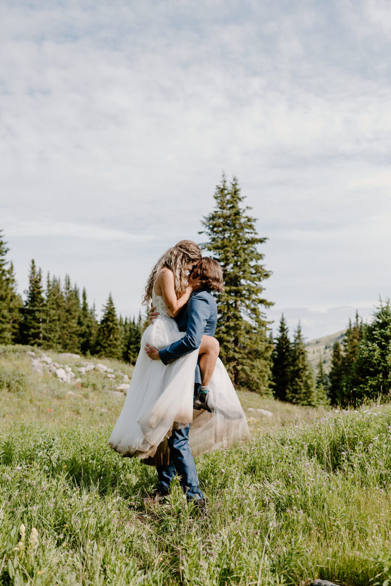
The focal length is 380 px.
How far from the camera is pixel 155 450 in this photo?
3.29 meters

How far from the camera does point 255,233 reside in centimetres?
2467

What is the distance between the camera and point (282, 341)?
4359 centimetres

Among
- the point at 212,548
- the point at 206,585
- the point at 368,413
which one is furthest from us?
the point at 368,413

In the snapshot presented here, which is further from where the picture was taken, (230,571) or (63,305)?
(63,305)

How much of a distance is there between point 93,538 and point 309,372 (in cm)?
4377

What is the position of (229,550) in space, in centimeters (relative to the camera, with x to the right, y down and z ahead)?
(23, 172, 251)

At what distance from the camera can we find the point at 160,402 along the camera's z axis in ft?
10.8

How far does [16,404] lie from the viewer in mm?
11047

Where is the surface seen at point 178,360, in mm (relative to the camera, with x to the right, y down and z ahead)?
(-158, 620, 3459)

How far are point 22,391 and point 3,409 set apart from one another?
2.91 meters

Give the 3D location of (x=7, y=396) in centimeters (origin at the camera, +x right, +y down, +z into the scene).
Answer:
(-586, 321, 1166)

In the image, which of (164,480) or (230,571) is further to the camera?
(164,480)

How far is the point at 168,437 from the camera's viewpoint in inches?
134

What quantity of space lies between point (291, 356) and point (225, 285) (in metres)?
22.5

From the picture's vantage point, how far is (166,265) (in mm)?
3697

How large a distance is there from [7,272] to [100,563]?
158 ft

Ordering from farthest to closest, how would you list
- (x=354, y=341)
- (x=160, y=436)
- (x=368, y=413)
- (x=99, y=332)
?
(x=99, y=332) → (x=354, y=341) → (x=368, y=413) → (x=160, y=436)

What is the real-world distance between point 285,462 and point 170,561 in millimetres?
2020

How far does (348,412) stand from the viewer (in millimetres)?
6266

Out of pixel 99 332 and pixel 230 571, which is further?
pixel 99 332

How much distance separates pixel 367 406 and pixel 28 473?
6.55 m

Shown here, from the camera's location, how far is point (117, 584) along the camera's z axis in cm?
215
